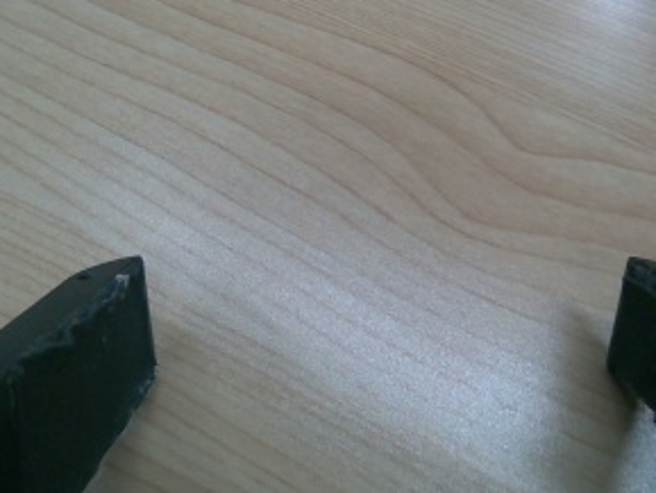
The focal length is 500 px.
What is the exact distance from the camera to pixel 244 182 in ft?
0.401

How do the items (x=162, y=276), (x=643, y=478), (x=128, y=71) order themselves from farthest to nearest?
(x=128, y=71), (x=162, y=276), (x=643, y=478)

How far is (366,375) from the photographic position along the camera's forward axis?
10.1 cm

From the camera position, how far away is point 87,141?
0.129 metres

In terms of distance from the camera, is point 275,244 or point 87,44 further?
point 87,44

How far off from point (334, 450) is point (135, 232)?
6.7cm

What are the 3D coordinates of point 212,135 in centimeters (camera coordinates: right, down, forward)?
(-3.0, -2.9, 12.9)

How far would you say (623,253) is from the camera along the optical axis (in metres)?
0.112

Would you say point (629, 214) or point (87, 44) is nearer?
point (629, 214)

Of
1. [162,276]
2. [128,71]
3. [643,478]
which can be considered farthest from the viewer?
[128,71]

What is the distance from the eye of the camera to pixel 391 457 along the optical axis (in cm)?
9.4

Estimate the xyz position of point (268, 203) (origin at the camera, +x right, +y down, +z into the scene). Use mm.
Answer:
(-14, -10, 119)

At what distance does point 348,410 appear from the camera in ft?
0.322

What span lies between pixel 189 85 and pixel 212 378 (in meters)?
0.081

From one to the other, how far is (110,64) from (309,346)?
0.100 metres

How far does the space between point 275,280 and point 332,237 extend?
0.054 feet

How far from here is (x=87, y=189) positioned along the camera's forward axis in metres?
0.122

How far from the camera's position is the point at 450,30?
0.475 feet

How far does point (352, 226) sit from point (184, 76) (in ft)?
0.217

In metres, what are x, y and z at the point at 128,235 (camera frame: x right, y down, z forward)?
(-0.047, -0.003, 0.116)

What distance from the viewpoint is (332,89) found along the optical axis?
0.135m

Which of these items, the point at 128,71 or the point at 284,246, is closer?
the point at 284,246
